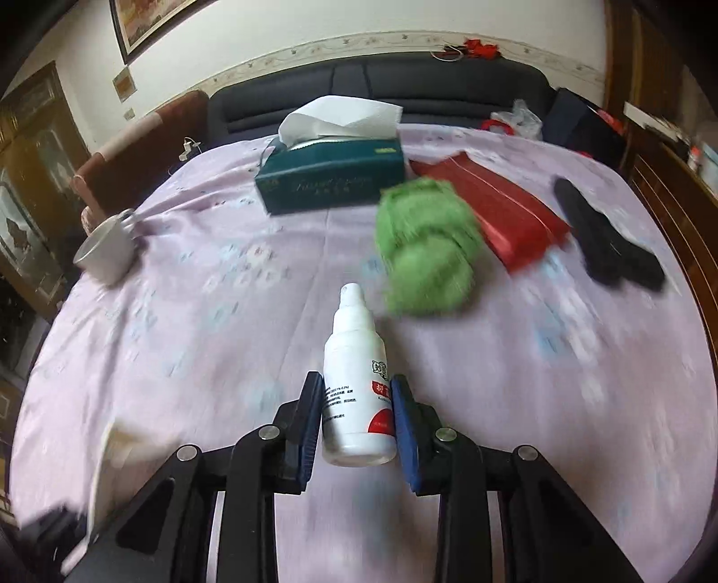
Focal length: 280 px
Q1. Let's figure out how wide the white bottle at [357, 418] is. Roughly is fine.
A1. around 26 mm

